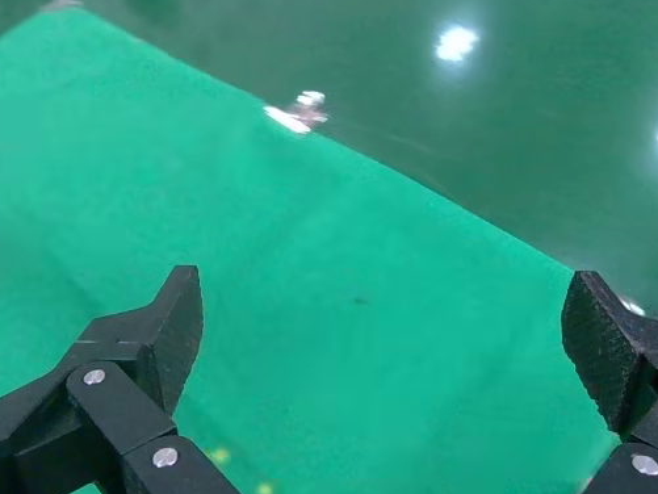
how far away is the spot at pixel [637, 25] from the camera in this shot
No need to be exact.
about 25 in
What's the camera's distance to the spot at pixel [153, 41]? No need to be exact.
about 36 in
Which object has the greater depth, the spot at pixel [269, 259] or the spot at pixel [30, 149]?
the spot at pixel [30, 149]
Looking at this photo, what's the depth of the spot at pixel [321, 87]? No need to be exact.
about 29 in
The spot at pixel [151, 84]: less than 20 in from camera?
nope
